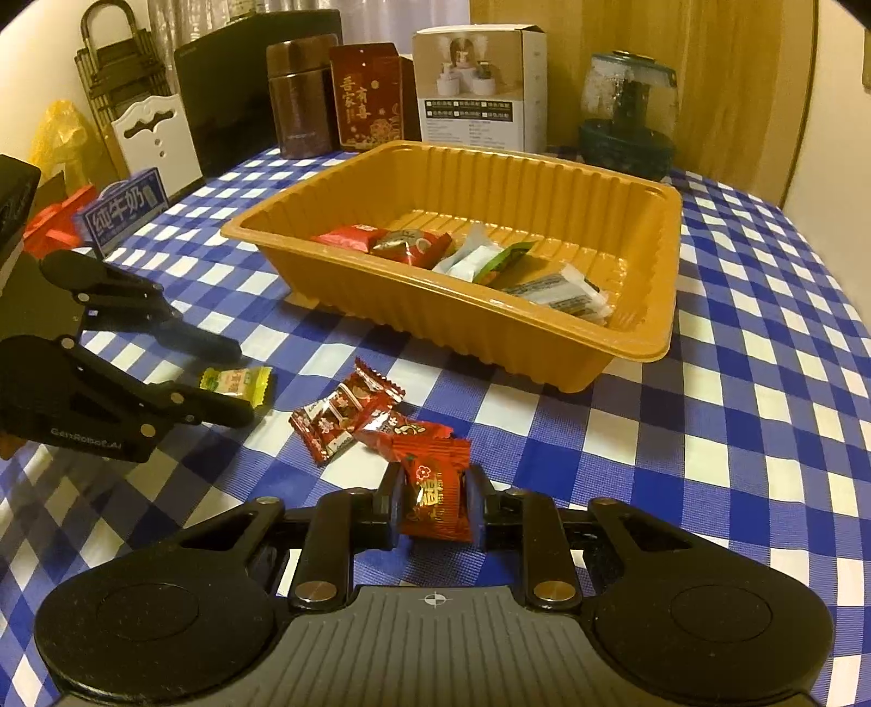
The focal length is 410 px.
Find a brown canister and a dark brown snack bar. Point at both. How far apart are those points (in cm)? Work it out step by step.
Brown canister: pixel (300, 104), depth ~ 46.5 cm
Dark brown snack bar: pixel (338, 419), depth ~ 19.2 cm
Offset across the image ~ 43.8 cm
Depth offset = 46.5 - 19.2 = 27.3 cm
Straight-line distance = sqrt(offset across the image**2 + depth offset**2) = sqrt(43.8**2 + 27.3**2) = 51.6 cm
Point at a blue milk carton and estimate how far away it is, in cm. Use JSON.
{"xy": [126, 207], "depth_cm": 66.1}
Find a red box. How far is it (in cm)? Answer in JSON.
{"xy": [370, 98], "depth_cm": 45.1}
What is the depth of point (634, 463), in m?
0.17
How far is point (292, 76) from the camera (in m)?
0.43
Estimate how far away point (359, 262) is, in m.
0.18
